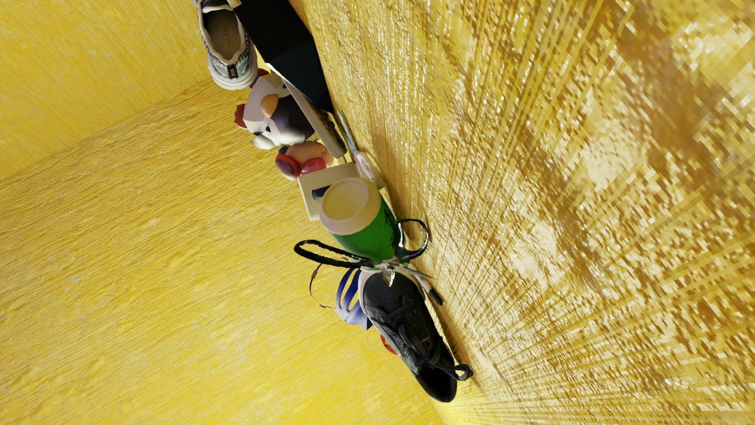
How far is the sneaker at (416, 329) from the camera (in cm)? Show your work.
Edges: (369, 276), (456, 392)
True size across the line of sight ≈ 23.9 cm
Apparent size = √((456 − 369)² + (392 − 276)²) = 145 px
Focal length ≈ 540 px
Depth = focal length × true size / apparent size = 540 × 23.9 / 145 = 89.0 cm
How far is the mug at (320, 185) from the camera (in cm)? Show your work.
Edges: (301, 191), (359, 175)
True size across the line of sight ≈ 10.2 cm
Apparent size = √((359 − 301)² + (191 − 175)²) = 60 px
Depth = focal length × true size / apparent size = 540 × 10.2 / 60 = 91.8 cm
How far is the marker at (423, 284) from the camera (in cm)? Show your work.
Edges: (407, 263), (442, 305)
True size across the line of sight ≈ 8.5 cm
Apparent size = √((442 − 407)² + (305 − 263)²) = 55 px
Depth = focal length × true size / apparent size = 540 × 8.5 / 55 = 83.5 cm
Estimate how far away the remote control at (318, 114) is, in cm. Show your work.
Edges: (287, 80), (337, 158)
True size across the line of sight ≈ 14.4 cm
Apparent size = √((337 − 287)² + (158 − 80)²) = 93 px
Depth = focal length × true size / apparent size = 540 × 14.4 / 93 = 83.6 cm
